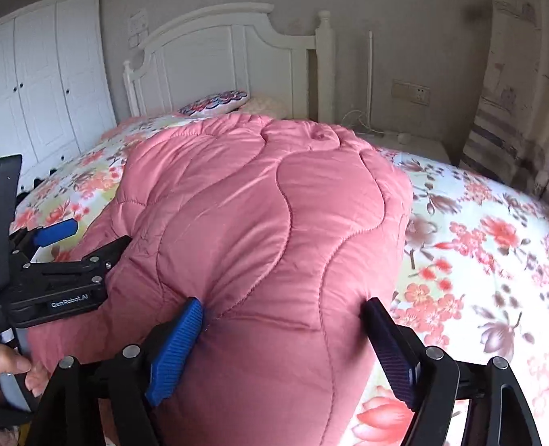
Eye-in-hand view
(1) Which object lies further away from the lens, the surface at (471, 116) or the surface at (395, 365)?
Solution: the surface at (471, 116)
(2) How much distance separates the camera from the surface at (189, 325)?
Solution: 93 mm
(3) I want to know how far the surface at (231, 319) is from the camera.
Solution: 102 mm
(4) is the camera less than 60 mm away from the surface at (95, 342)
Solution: no
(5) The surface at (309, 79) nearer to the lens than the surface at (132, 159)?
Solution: no
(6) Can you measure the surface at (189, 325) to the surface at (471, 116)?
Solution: 1229 mm
